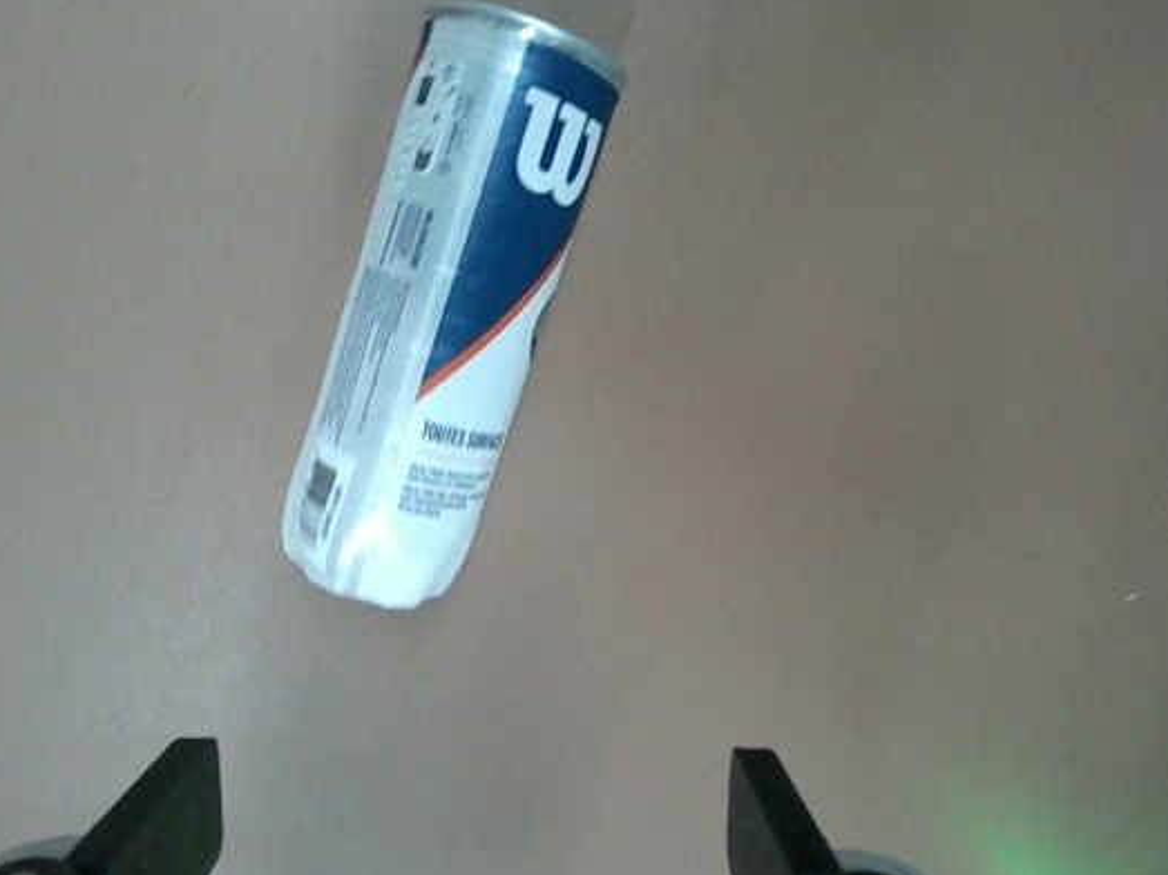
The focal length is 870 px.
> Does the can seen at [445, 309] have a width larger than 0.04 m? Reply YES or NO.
YES.
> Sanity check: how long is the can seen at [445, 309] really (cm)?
Somewhere around 21.1 cm.
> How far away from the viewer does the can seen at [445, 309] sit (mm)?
298 mm.
